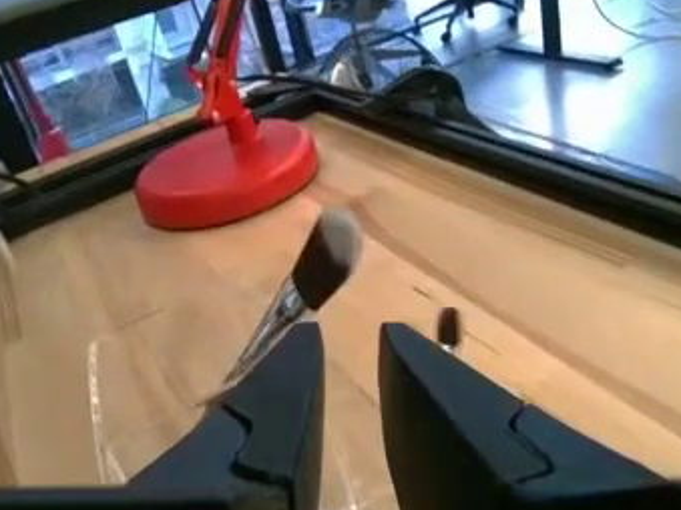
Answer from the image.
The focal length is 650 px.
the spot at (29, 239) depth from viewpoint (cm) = 51.9
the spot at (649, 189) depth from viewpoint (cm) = 35.0
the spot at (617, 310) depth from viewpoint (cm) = 30.0
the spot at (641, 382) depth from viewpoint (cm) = 26.1
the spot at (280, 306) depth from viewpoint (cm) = 19.3
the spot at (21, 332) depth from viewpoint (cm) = 39.4
